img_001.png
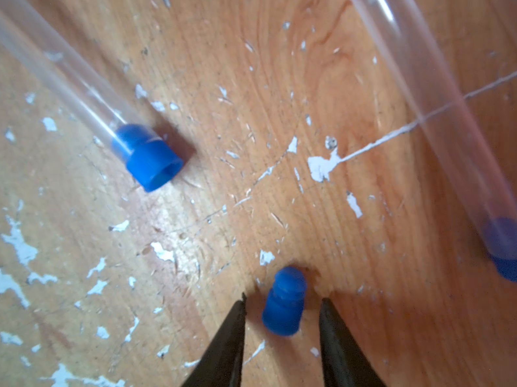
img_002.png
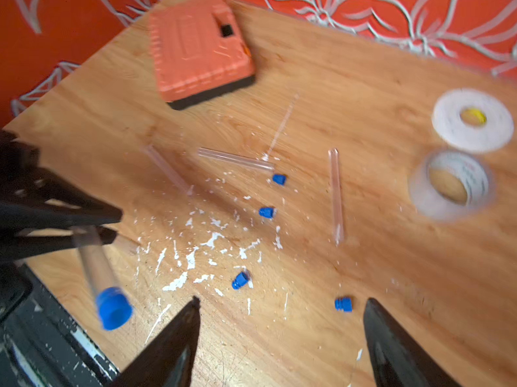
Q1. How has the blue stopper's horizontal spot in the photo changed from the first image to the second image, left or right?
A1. left

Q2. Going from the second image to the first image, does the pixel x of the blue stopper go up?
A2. yes

